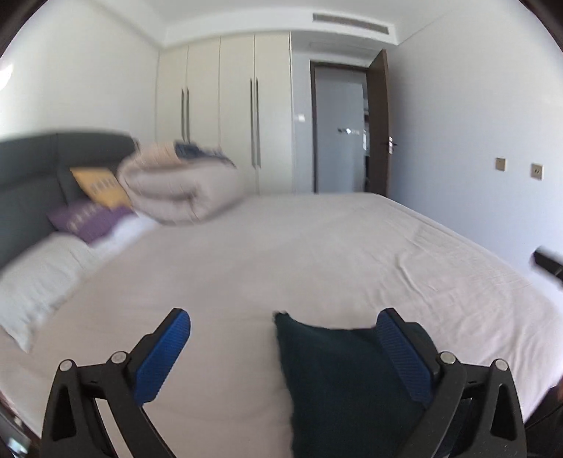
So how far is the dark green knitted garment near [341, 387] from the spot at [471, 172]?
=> I get 1.769 meters.
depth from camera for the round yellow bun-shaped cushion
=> I can't tell, because I don't see any round yellow bun-shaped cushion.
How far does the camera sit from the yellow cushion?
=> Somewhere near 0.871 meters.
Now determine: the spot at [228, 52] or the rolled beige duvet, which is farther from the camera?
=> Probably the spot at [228, 52].
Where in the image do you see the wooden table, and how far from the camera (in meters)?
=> I can't see the wooden table here.
